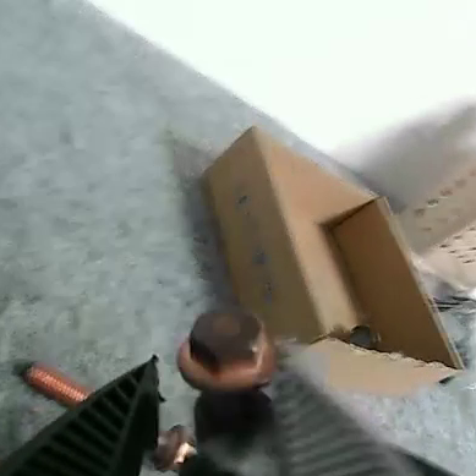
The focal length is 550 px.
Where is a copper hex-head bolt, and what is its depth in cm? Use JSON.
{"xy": [226, 354], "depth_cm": 10.7}
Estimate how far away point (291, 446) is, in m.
0.094
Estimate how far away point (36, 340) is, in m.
0.221
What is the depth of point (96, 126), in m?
0.327
